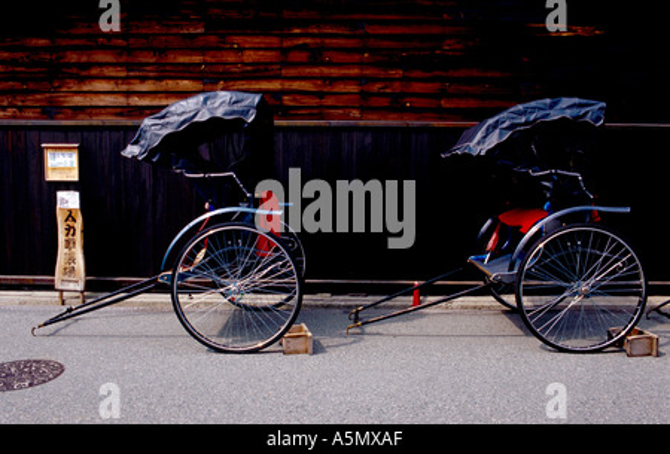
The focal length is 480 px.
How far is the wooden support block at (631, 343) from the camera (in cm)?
375.0
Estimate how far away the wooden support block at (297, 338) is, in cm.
384.8
